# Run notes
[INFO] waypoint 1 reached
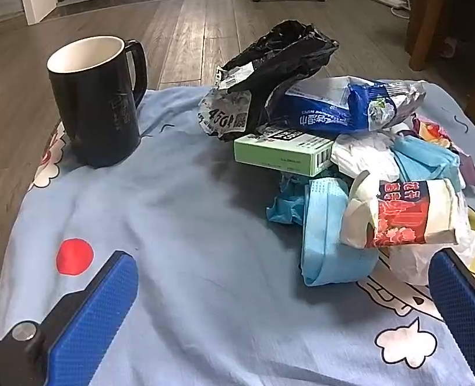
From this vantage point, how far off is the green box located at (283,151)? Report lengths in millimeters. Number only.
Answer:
259
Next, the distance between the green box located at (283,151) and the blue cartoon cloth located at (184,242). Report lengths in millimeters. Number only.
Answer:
109
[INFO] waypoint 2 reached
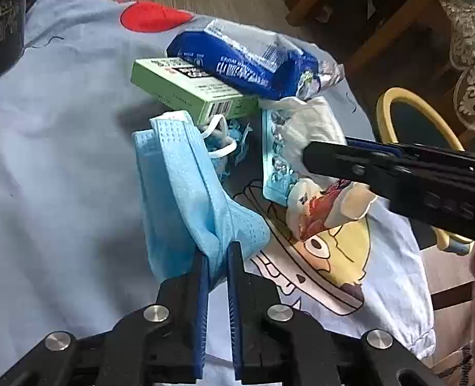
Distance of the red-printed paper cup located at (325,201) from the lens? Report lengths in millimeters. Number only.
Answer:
215
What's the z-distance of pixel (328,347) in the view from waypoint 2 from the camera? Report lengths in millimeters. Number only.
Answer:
68
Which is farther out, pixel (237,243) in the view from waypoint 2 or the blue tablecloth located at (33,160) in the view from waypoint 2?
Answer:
blue tablecloth located at (33,160) in the view from waypoint 2
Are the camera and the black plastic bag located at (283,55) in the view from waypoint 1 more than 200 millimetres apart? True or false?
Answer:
true
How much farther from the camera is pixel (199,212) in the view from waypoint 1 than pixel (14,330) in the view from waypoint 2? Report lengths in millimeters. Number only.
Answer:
175
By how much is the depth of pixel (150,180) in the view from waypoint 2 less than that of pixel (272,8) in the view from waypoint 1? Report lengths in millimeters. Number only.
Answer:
1240
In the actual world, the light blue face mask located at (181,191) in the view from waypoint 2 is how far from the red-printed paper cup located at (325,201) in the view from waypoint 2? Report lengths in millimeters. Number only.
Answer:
127
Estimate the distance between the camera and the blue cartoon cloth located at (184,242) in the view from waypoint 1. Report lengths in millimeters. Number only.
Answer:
290
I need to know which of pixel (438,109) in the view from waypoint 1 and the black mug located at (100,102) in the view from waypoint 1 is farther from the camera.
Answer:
pixel (438,109) in the view from waypoint 1
